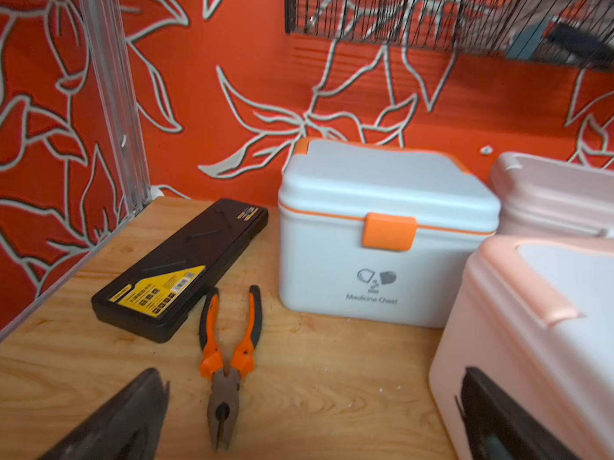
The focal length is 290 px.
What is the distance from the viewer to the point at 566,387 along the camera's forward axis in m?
0.14

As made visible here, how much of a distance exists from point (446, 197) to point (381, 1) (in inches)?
11.33

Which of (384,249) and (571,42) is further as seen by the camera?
(571,42)

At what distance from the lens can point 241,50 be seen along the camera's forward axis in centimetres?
41.9

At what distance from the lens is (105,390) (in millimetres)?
259

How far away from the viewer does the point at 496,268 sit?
0.645 feet

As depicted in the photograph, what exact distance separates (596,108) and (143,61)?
720 millimetres

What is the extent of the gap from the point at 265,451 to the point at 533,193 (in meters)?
0.33

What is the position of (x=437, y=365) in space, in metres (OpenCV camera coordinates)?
(0.118, 0.114, 0.268)

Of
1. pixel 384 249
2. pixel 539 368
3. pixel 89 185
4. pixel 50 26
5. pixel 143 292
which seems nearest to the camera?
pixel 539 368

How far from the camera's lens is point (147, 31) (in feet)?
1.36

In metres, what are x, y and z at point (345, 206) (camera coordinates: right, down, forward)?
(0.035, -0.021, 0.263)

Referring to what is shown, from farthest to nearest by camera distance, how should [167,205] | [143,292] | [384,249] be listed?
[167,205] → [143,292] → [384,249]

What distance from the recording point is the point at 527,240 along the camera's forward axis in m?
0.21

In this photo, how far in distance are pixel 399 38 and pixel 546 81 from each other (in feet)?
0.83

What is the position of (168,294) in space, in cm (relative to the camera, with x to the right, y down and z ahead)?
(-14.5, 6.3, 31.4)

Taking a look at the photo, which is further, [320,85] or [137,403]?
[320,85]

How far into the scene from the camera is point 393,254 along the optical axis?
287mm

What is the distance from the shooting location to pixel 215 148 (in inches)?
19.36

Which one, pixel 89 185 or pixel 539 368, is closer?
pixel 539 368

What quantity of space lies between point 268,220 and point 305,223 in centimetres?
23.4

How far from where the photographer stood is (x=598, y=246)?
0.22 m

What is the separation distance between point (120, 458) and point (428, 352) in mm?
294
